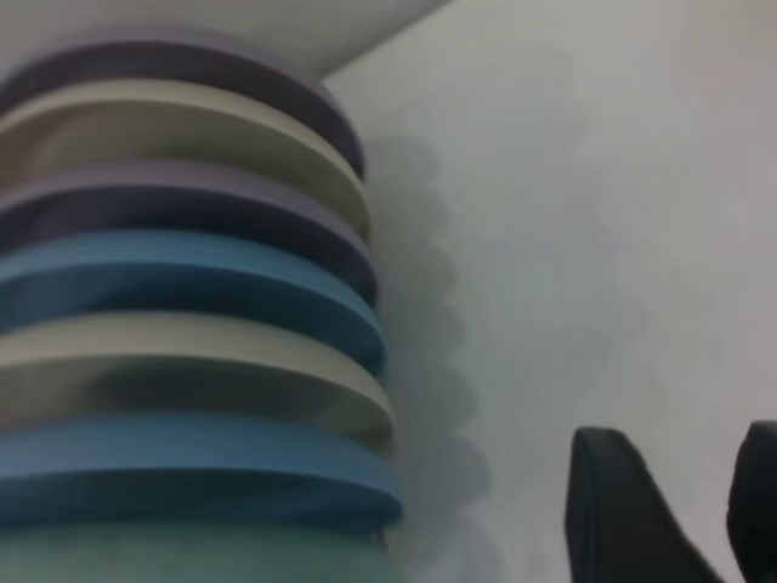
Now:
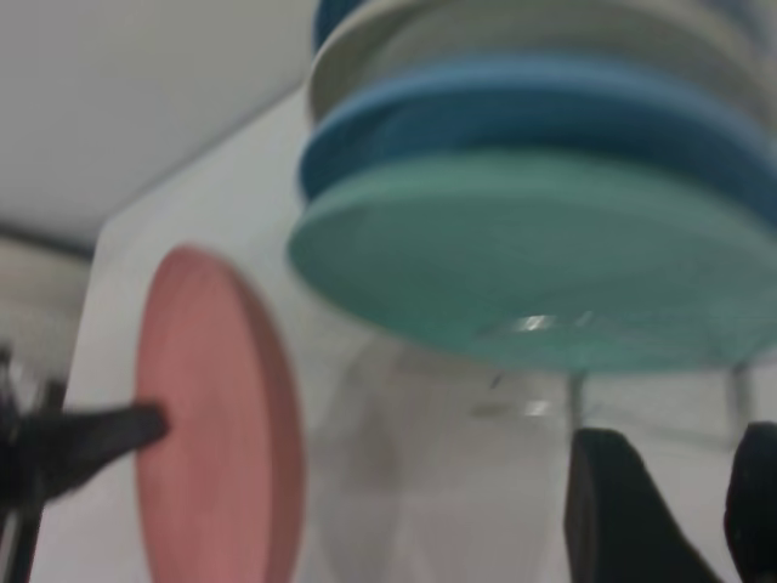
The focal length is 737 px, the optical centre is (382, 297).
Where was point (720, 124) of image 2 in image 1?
[303, 479]
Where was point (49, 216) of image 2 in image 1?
out of view
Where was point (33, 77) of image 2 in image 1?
out of view
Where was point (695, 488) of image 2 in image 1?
out of view
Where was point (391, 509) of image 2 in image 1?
out of view
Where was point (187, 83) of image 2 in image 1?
out of view
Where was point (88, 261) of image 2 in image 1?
out of view
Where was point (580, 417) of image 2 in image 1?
out of view
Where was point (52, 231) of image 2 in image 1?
out of view
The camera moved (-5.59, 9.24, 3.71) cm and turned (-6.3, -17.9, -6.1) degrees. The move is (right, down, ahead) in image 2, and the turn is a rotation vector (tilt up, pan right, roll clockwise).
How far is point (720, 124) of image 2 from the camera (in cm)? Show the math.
Match in image 1: (303, 479)
Lens distortion: small
Corrected for the turn = (303, 479) rotated by (6.3, 17.9, 6.1) degrees = (520, 399)
Disparity in y = 399 − 124 = 275 px
Pixels from centre = 399 − 297 = 102 px
Depth = (focal length × move down − pixels from centre × move ahead) ÷ disparity = (737 × 9.24 − 102 × 3.71) ÷ 275 = (6809.88 − 378.42) ÷ 275 = 6431.46 ÷ 275 = 23.4 cm
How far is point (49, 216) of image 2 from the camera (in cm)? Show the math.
Match in image 1: out of view, so can't triangulate
Depth ≈ 102.9 cm
